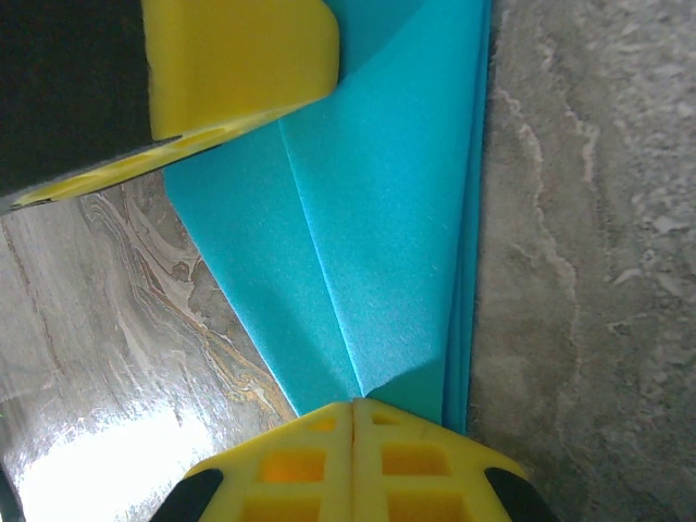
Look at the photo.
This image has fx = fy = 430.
<question>How much larger is the depth of the point at (x=116, y=243) than that of the point at (x=194, y=370) in mm?</question>
<answer>Roughly 22mm farther from the camera.</answer>
<question>For this image, determine the depth of the point at (x=148, y=491). Use mm.</question>
<answer>Approximately 170mm.</answer>
<question>does the point at (x=564, y=445) sit further than 100mm away from the lens
Answer yes or no.</question>
<answer>no</answer>
<question>Is the point at (x=356, y=86) further away from the camera than the point at (x=134, y=208)? Answer yes or no.</question>
<answer>no</answer>
<question>dist the point at (x=194, y=370) to the point at (x=564, y=445) in mm?</question>
<answer>Roughly 108mm.</answer>
<question>Estimate the distance between the camera and the point at (x=290, y=334). Use mm.</question>
<answer>It's about 104mm away.</answer>
<question>how far is it the point at (x=356, y=86) to the point at (x=116, y=243)
Use mm.</question>
<answer>Roughly 120mm.</answer>
<question>Can you measure the point at (x=134, y=208) to the point at (x=148, y=491) in mm?</question>
<answer>Around 114mm.</answer>
